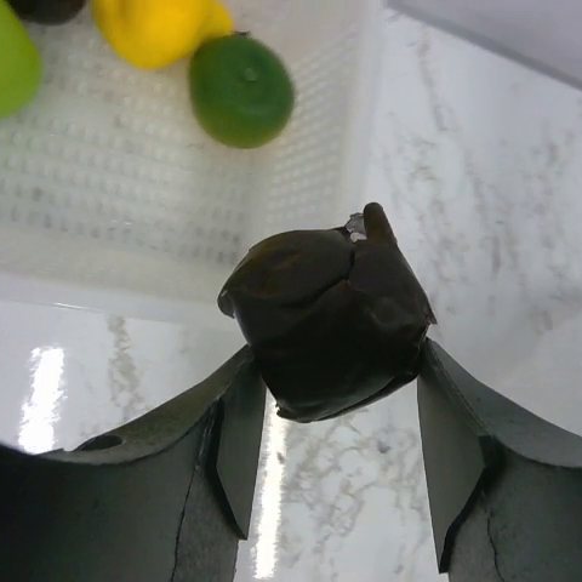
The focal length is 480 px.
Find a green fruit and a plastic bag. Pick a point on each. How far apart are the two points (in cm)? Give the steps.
Green fruit: pixel (240, 85), depth: about 31.1 cm
Plastic bag: pixel (330, 308), depth: about 12.6 cm
Difference in the image plane: about 15.5 cm
Depth difference = 31.1 - 12.6 = 18.5 cm
Distance = sqrt(difference in the image plane^2 + depth difference^2) = sqrt(15.5^2 + 18.5^2) = 24.1 cm
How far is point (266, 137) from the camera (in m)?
0.337
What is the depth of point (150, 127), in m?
0.341
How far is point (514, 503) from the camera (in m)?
0.068
